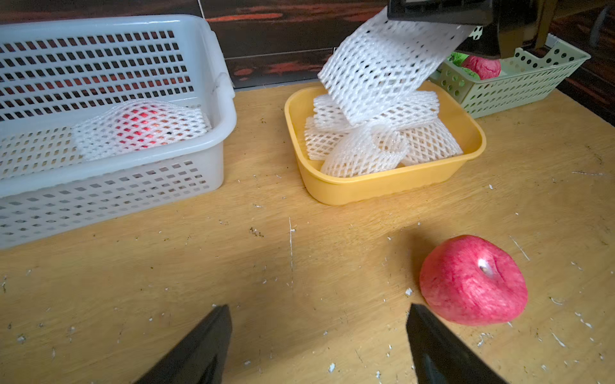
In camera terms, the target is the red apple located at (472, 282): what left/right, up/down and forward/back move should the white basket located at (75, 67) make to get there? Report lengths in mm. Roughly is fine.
441 to the right, 222 down, 112 back
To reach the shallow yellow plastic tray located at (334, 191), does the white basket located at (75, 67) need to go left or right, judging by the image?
right
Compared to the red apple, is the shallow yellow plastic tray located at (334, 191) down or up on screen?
up
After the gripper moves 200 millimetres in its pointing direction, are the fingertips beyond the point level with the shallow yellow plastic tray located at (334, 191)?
yes
